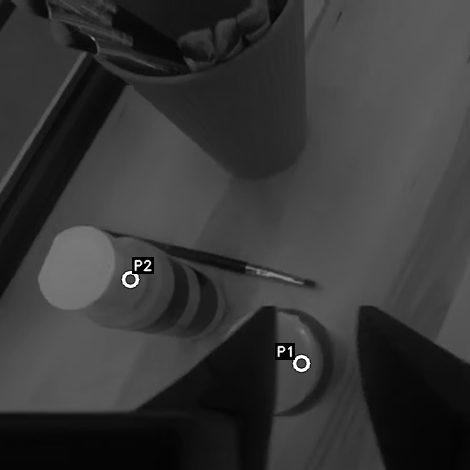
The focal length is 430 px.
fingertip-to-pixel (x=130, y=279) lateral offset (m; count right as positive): -0.060
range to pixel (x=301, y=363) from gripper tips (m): 0.013
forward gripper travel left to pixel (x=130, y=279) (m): 0.028
